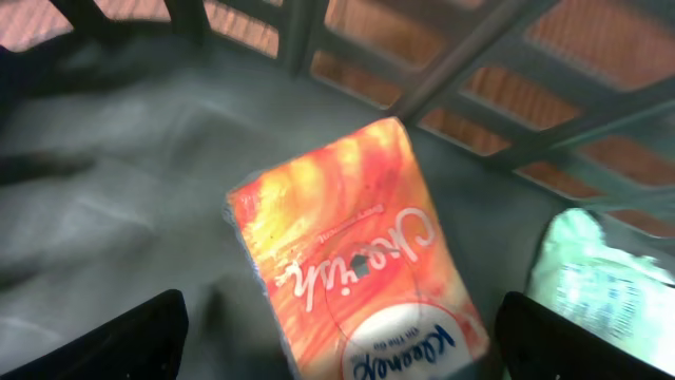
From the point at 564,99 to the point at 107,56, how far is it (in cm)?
12.5

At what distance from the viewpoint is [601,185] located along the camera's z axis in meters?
0.103

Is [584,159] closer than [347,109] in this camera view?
Yes

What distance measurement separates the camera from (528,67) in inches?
2.82

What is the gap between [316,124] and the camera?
0.388 feet

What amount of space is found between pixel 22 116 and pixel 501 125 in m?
0.138

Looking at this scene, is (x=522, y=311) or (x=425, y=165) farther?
(x=425, y=165)

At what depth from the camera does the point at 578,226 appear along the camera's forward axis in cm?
12.2

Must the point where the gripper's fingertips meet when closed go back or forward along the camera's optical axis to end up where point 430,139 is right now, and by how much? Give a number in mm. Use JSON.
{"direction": "forward", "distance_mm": 20}

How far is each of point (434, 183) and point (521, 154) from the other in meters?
0.030

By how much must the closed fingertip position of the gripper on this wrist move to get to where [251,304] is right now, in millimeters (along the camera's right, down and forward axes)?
(-28, 3, 16)

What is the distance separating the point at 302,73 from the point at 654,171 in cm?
9.9

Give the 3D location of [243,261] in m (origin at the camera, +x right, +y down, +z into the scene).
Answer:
(-0.032, 0.023, 0.112)

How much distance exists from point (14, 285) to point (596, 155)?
0.169 metres

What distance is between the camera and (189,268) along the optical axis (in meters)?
0.109

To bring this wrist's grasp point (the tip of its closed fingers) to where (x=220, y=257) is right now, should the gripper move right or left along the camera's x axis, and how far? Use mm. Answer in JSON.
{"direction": "left", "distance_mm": 38}

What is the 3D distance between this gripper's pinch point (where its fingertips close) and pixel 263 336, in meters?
0.032

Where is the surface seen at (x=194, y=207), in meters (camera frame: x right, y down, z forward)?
(-0.047, 0.005, 0.111)

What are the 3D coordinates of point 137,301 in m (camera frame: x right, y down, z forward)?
(-0.063, 0.034, 0.106)

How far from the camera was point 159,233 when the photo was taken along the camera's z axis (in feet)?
0.356

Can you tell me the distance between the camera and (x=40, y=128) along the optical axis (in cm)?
10.2

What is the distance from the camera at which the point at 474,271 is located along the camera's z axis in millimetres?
124

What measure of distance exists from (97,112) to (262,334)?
0.286ft

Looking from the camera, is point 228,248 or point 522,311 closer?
point 522,311

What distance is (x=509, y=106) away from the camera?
3.36 inches
